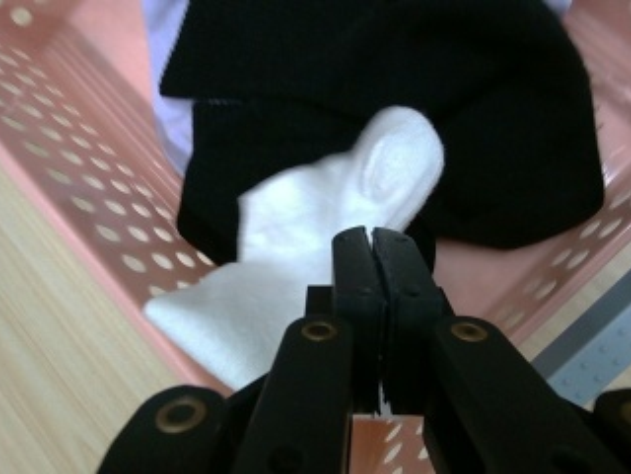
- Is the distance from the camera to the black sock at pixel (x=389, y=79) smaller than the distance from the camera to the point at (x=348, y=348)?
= no
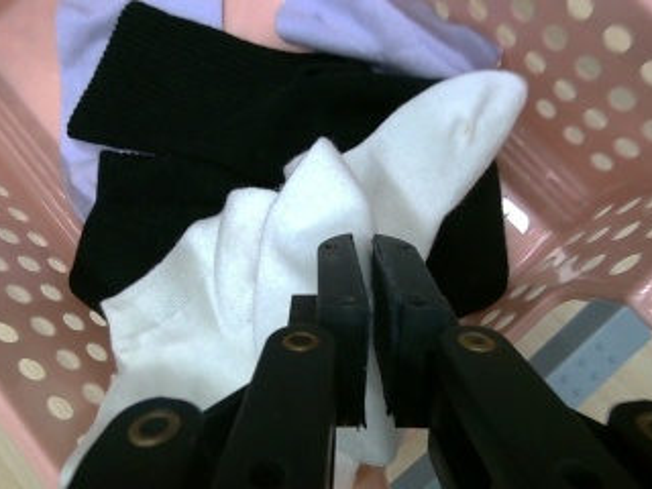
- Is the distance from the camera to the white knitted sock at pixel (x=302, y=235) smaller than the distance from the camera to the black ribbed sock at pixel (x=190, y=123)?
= yes
